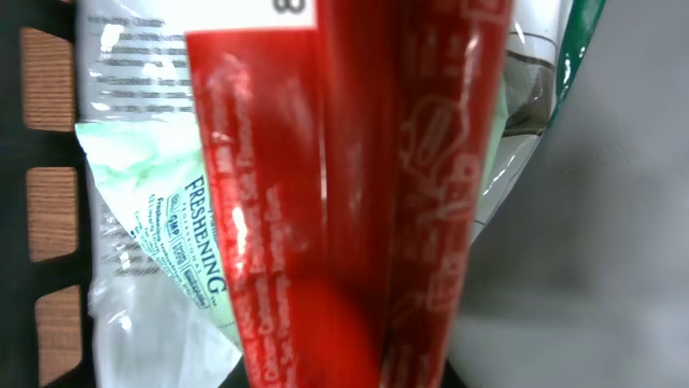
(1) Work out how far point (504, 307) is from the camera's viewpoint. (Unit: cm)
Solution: From the lens, point (504, 307) is about 10.8 cm away.
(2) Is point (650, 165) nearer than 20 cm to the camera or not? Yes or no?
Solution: yes
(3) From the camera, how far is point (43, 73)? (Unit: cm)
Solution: From the viewpoint of this photo, point (43, 73) is 9.1 cm away.
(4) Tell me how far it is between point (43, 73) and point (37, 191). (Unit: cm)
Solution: Point (43, 73) and point (37, 191) are 3.1 cm apart.
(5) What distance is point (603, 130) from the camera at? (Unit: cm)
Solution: By my estimate, point (603, 130) is 10.1 cm from the camera.
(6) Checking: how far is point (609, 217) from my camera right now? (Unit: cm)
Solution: In camera coordinates, point (609, 217) has a depth of 10.4 cm.
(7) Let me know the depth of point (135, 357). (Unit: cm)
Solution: The camera depth at point (135, 357) is 10.7 cm.
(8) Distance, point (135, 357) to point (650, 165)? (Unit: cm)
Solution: In the real scene, point (135, 357) and point (650, 165) are separated by 16.5 cm, point to point.
